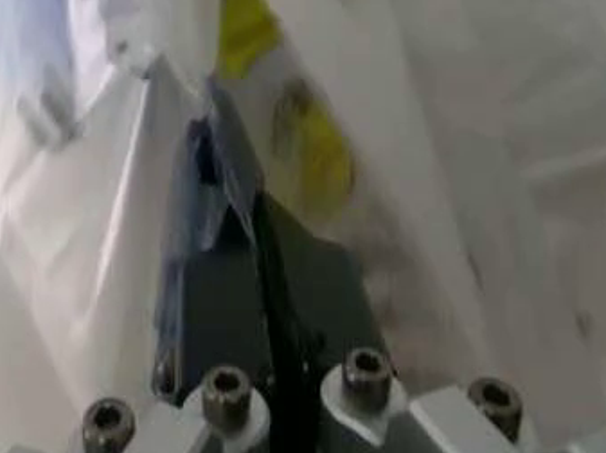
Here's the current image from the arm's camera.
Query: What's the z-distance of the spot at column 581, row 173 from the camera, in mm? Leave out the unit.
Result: 281
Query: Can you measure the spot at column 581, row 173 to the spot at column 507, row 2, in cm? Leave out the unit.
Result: 6.5
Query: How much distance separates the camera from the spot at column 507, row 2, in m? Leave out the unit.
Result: 0.269
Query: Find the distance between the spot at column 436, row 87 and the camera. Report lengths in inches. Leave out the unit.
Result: 11.3
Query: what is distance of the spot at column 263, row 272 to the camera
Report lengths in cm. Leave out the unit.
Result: 12.0
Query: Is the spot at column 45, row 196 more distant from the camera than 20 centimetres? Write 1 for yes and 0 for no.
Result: 1
